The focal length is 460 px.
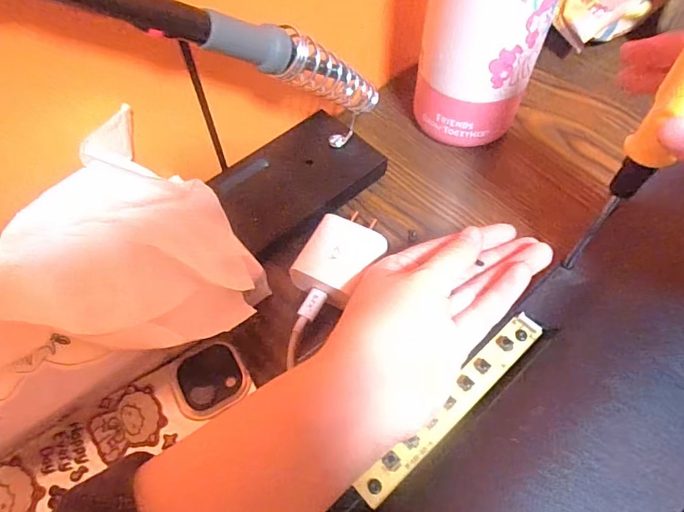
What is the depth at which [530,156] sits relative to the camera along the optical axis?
32.9 cm

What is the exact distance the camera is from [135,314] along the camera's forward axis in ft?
0.674

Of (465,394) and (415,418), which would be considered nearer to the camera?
(415,418)

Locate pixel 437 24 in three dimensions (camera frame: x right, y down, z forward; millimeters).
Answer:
(56, -136, 269)

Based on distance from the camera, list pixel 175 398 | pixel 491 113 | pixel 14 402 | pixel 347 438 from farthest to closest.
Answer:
pixel 491 113, pixel 175 398, pixel 14 402, pixel 347 438

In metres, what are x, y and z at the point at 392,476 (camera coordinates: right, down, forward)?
(0.023, 0.099, 0.207)

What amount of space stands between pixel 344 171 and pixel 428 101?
76 mm

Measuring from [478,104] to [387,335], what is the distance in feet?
0.614

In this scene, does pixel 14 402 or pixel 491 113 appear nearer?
pixel 14 402

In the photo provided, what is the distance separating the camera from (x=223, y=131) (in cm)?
28.3

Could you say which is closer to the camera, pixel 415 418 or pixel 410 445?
pixel 415 418

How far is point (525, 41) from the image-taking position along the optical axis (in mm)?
258

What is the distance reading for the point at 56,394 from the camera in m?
0.210

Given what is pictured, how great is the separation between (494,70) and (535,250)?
0.117 metres

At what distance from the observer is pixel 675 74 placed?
17.2 centimetres

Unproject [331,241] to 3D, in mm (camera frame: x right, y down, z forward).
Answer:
(-6, -8, 258)

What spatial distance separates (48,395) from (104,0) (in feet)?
0.554

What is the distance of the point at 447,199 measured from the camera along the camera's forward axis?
31.0cm

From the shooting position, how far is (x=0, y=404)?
19.4cm

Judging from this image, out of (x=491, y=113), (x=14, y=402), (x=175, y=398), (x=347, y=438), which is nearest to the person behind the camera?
(x=347, y=438)

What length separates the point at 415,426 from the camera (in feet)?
0.625

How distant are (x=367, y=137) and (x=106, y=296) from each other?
20.6 cm

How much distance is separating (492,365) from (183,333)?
0.152m
